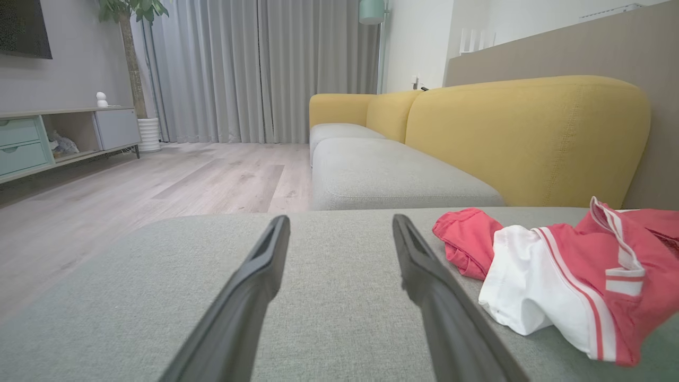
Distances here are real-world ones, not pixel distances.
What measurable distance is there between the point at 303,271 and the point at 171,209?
54.94 inches

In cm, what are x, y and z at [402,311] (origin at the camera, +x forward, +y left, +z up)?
(24.9, -6.2, -10.6)

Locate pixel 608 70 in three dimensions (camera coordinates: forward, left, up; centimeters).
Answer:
(77.6, -86.4, 42.3)

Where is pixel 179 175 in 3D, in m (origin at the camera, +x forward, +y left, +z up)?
(2.018, 1.262, 0.212)

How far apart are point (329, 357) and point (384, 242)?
188mm

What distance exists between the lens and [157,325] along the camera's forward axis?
231mm

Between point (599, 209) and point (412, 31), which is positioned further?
point (412, 31)

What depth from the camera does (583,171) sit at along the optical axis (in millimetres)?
670

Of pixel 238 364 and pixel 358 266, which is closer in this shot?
pixel 238 364

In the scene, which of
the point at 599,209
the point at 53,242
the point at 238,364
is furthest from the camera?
the point at 53,242

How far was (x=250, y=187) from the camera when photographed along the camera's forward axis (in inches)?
70.65

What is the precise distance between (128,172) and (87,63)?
1202 millimetres

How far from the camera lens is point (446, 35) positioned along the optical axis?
175.0cm

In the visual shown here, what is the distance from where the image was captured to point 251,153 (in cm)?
292.6

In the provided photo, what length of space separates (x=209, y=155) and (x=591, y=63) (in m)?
2.954

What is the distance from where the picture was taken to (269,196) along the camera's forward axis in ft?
5.390

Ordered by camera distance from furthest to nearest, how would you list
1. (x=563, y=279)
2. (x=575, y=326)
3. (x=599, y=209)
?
(x=599, y=209) → (x=563, y=279) → (x=575, y=326)

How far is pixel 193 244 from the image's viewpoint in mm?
368

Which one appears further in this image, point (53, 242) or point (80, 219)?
point (80, 219)

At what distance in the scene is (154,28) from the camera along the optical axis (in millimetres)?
3061

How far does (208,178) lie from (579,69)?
2.186 metres

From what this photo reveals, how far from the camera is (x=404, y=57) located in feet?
8.382

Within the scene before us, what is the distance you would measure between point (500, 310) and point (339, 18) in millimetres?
3883
